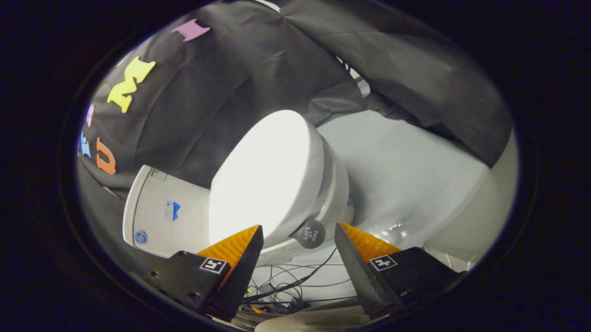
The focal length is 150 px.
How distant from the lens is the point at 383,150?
0.587 metres

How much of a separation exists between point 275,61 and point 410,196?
101.6 cm

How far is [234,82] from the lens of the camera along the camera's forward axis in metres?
0.667

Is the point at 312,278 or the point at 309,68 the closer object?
the point at 312,278

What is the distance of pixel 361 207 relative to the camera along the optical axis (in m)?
0.525

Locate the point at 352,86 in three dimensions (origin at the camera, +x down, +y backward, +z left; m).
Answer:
(-0.611, -0.783, -0.343)

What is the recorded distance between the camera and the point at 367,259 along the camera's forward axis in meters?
0.073

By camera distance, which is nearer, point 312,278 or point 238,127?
point 312,278

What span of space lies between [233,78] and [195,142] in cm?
53.7

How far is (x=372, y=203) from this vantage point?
50.6cm

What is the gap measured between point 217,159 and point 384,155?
1.075m

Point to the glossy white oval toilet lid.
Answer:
(263, 177)

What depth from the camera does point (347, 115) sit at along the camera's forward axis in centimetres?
82.8

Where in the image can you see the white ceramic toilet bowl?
(335, 193)

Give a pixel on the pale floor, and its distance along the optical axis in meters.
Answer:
(401, 180), 0.473 meters

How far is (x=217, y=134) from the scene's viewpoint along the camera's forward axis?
33.90 inches

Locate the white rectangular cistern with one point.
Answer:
(162,214)

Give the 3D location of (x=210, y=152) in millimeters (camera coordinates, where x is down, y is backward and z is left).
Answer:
(-126, -929, 640)

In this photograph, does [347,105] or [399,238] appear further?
[347,105]

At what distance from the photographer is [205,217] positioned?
439 mm

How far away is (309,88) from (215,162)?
35.47 inches
